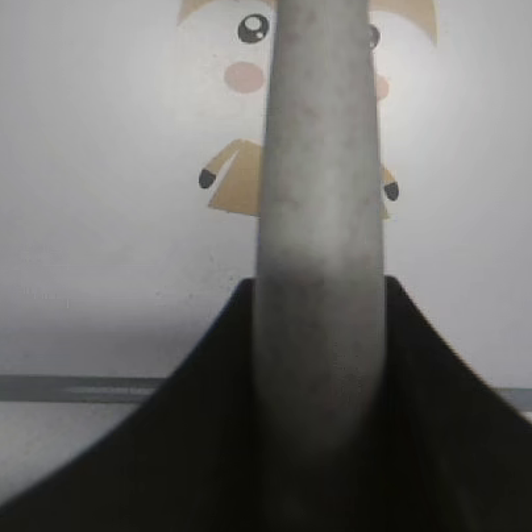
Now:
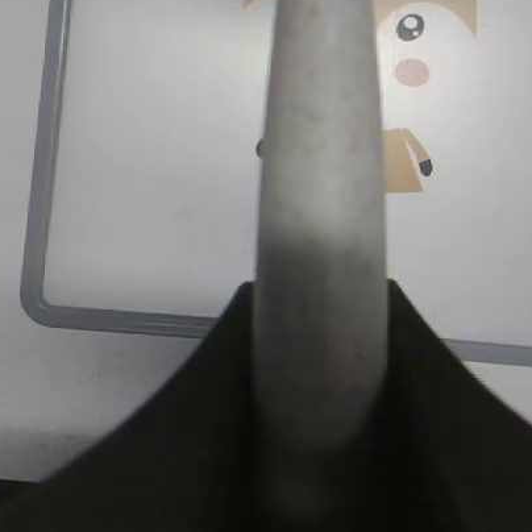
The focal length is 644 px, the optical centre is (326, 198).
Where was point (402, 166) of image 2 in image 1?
hidden
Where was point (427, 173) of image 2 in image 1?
[393, 197]
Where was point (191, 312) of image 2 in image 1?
[131, 372]
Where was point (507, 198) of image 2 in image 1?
[483, 220]
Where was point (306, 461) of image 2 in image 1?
moved
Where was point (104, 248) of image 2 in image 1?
[26, 302]
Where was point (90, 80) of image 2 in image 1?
[4, 111]
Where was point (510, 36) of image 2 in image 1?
[473, 43]
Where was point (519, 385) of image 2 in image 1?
hidden
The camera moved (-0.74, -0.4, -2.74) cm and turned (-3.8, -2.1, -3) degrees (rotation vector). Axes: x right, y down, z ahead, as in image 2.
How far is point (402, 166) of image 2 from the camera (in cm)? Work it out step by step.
Same point in image 1: hidden, so can't triangulate
Depth ≈ 24.7 cm
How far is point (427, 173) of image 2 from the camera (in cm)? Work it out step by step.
Same point in image 1: (393, 197)
Lens distortion: small
Without the rotation = (393, 197) rotated by (3.8, 2.1, 3) degrees = (418, 158)
Shift in y = 158 - 173 = -15 px
Pixels from centre = 158 - 198 = -40 px
Depth = (focal length × move down - pixels from centre × move ahead) / shift = (644 × (-0.4) - (-40) × (-2.74)) / (-15) = (-257.6 - 109.6) / (-15) = -367.2 / (-15) = 24.5 cm
